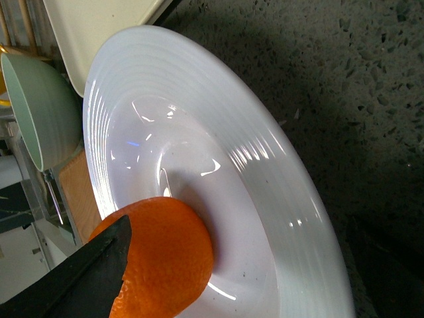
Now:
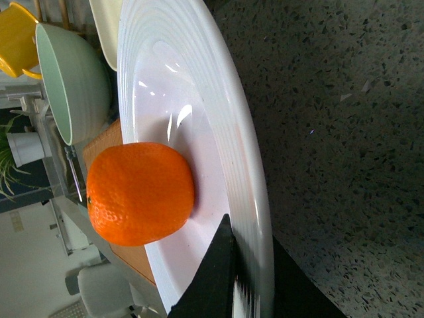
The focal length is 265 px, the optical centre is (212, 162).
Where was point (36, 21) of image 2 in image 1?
[3, 49]
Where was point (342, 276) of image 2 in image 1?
hidden
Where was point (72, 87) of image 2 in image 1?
[40, 116]
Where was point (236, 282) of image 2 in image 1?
on the gripper
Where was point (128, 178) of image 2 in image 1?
moved
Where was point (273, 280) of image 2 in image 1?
on the gripper
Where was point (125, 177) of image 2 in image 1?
moved
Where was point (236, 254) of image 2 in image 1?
on the gripper
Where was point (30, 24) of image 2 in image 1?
out of view
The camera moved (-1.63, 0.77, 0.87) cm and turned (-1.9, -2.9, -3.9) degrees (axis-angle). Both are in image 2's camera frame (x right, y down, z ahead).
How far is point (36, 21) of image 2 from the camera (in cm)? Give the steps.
Match in image 1: (3, 49)
Lens distortion: small
Corrected for the turn = (3, 49) rotated by (1.9, 2.9, 3.9) degrees = (29, 30)
Disparity in y = 30 - 21 = 9 px, too small to triangulate
Depth ≈ 36.1 cm
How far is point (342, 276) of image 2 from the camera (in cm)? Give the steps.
Match in image 1: hidden, so can't triangulate
Depth ≈ 13.0 cm
